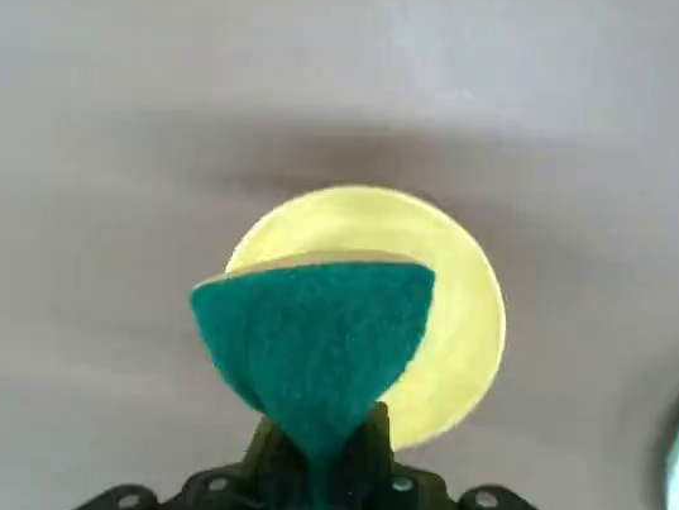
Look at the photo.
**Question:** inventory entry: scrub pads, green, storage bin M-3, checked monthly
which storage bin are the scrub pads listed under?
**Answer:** the scrub pads are listed under storage bin M-3.

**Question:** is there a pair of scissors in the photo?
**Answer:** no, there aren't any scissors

**Question:** Let me check the distance from the spot at (x=360, y=438) to the sponge near (x=328, y=333). A rough figure will do. Answer in a sentence.
**Answer:** I'd say 0.03 metres.

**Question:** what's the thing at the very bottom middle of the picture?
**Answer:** a black robot gripper

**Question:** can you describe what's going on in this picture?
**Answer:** a black gripper at the bottom is holding a green sponge with a paler layer along its top edge. behind it is a round yellow dish or disc on a plain grey surface. a bit of something teal or light green peeks in at the right edge.

